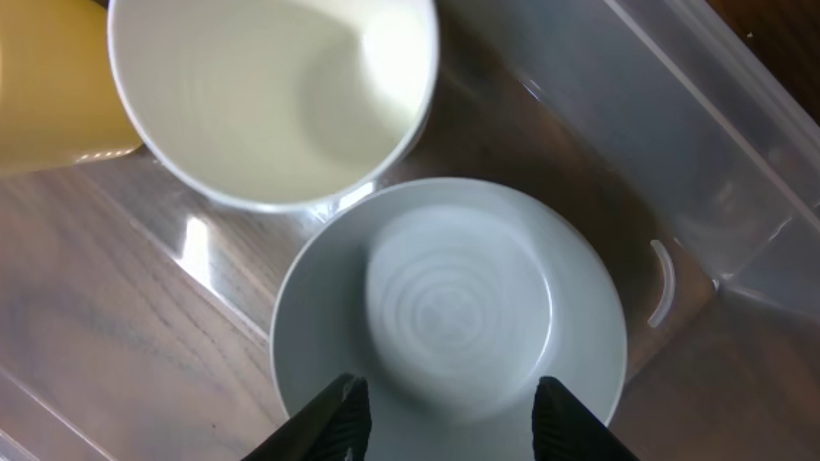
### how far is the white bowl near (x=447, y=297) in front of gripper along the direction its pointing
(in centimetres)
10 cm

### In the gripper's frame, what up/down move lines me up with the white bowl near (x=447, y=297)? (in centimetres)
down: 4 cm

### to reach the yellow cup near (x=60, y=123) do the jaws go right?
nope

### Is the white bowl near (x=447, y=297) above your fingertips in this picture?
yep

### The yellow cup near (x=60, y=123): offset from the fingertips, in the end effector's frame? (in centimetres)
left: 12 cm / up: 5 cm / forward: 7 cm

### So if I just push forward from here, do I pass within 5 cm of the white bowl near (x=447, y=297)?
yep

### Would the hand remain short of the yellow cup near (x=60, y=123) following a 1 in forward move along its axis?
yep

